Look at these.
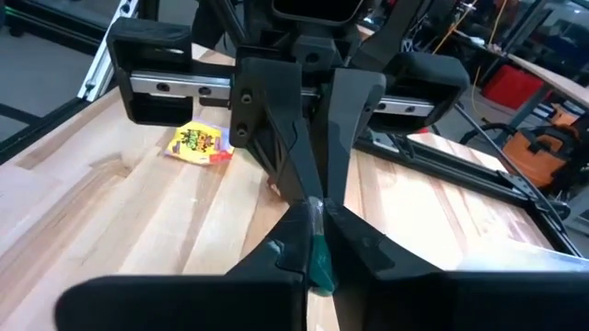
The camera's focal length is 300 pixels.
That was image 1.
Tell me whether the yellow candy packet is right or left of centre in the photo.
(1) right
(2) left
2
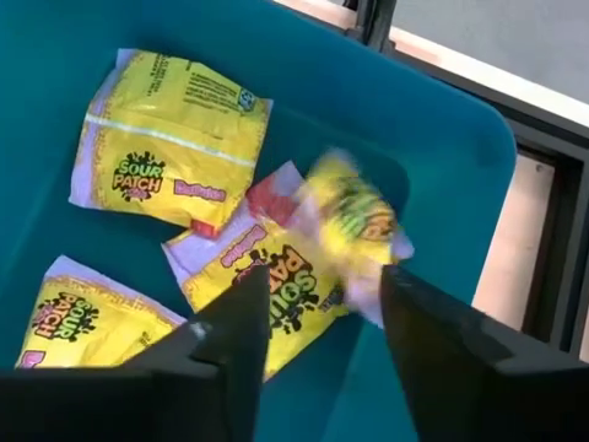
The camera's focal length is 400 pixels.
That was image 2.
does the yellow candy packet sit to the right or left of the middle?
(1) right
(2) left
2
